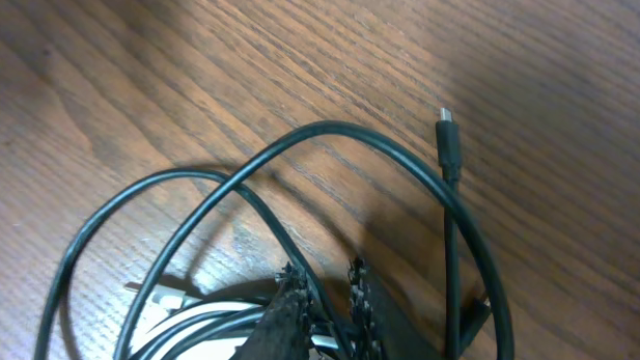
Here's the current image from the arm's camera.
Prompt: I want to know how far the spot at column 132, row 125 is from the camera. (in centimetres) Just the number.
Response: 16.0

Prompt: How far does the camera sit from the spot at column 181, row 49? (in centimetres) Just the number.
Response: 16.6

Prompt: distance from the spot at column 31, row 68 to the spot at column 132, row 125? (in centimetres) Just the number.
Response: 6.1

